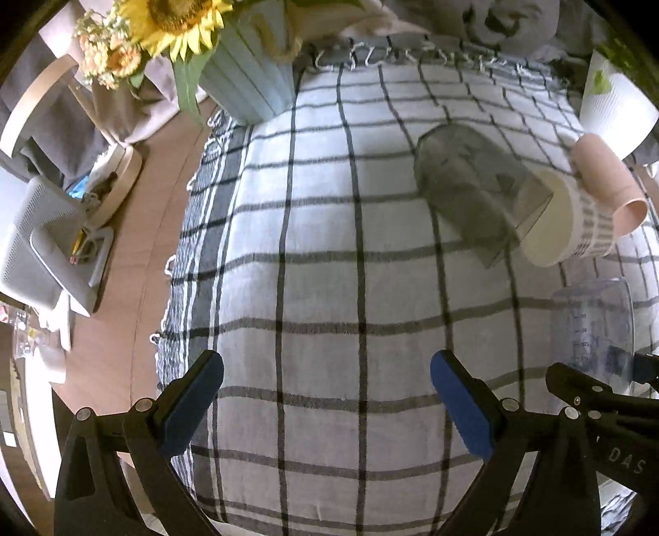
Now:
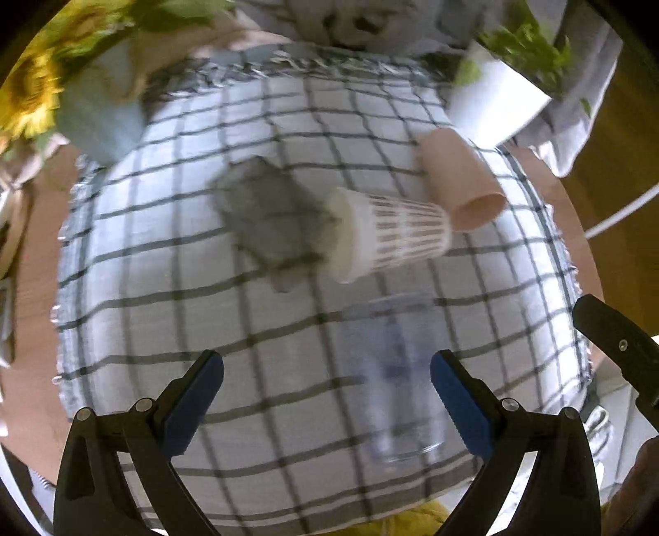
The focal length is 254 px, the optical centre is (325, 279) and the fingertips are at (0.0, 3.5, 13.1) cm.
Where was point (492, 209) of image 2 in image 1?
[636, 218]
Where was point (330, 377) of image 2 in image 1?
[518, 367]
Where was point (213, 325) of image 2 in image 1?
[402, 296]
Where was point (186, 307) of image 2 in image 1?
[366, 272]
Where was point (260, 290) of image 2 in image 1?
[456, 265]
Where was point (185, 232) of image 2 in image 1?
[366, 192]
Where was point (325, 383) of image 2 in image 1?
[514, 374]
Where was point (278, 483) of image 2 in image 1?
[432, 488]
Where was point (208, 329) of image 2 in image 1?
[394, 300]
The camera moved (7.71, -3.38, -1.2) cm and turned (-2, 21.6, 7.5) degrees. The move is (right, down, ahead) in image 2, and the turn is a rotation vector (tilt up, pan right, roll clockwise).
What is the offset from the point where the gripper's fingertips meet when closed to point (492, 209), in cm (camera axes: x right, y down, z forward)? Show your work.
In image 1: (636, 218)
Lens distortion: too large to triangulate
Depth ~ 19.8 cm
Right of the camera ~ 15.9 cm
Down from the camera ~ -6.7 cm
From the fingertips = (right, down, depth) - fingertips = (15.9, -6.7, 19.8) - (0.0, 3.5, 13.1) = (15.9, -10.2, 6.7) cm
Would closing now pinch that exact spot? no
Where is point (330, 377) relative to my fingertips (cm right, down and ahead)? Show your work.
In image 1: (518, 367)
Lens distortion: too large to triangulate
Depth ~ 18.5 cm
Right of the camera ~ 0.3 cm
Down from the camera ~ 7.5 cm
From the fingertips = (right, down, depth) - fingertips = (0.3, 7.5, 18.5) - (0.0, 3.5, 13.1) = (0.3, 4.0, 5.4) cm
Would closing now pinch that exact spot? no
